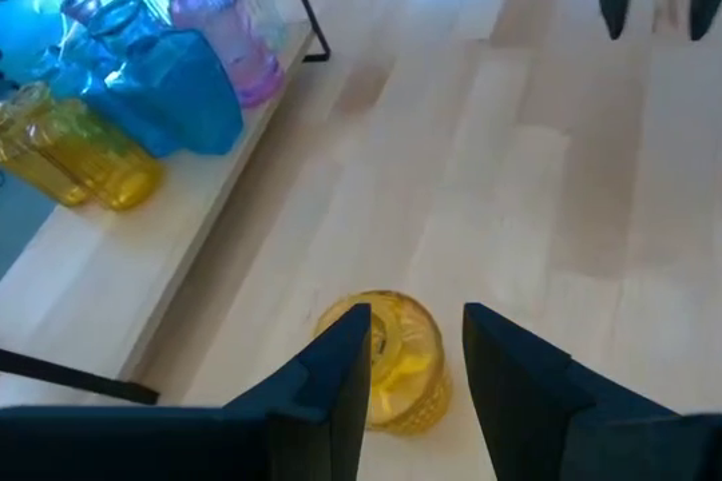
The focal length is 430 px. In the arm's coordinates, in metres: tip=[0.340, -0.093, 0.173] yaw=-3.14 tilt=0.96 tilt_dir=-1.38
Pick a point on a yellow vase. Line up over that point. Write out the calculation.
Yellow vase: at (94, 152)
Spot straight below the gripper: (472, 441)
Error right in the picture ≈ -0.277 m
Error up in the picture ≈ 0.218 m
Picture right, in the arm's axes = (cos(yaw), sin(yaw)) = (cos(-3.14), sin(-3.14)) = (-1.000, -0.002)
Picture up, in the arm's axes = (-sin(yaw), cos(yaw)) = (0.002, -1.000)
Move = error right × picture right + error up × picture up = -0.277 × (-1.000, -0.002) + 0.218 × (0.002, -1.000) = (0.277, -0.217) m
Goal = tip + move = (0.340, -0.093) + (0.277, -0.217) = (0.617, -0.310) m
Length of the move = √(0.277² + (-0.217)²) = 0.352 m
Lined up before the move (within 0.02 m)? 0.352 ≥ 0.02, so no
